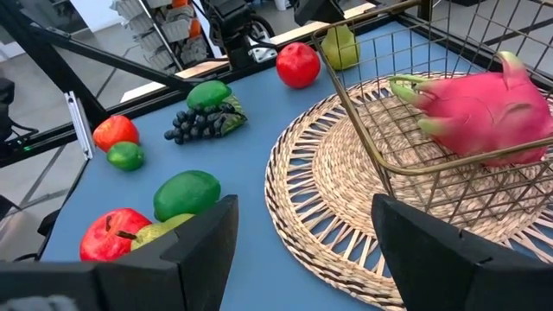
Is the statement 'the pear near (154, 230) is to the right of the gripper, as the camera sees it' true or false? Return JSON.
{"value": "false"}

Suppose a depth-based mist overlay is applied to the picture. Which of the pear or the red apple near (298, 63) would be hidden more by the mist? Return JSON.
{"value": "the red apple"}

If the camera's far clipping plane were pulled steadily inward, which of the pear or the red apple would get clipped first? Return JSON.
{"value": "the red apple"}

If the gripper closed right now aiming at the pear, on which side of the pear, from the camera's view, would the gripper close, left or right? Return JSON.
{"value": "right"}

